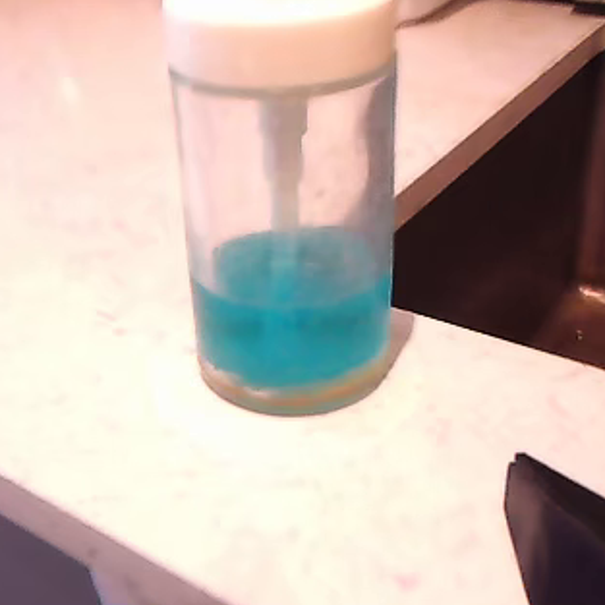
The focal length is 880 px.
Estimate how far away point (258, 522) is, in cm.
22.7
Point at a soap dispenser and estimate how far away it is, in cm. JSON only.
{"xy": [279, 43], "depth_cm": 20.6}
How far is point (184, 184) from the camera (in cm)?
24.8
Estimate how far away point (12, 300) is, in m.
0.334
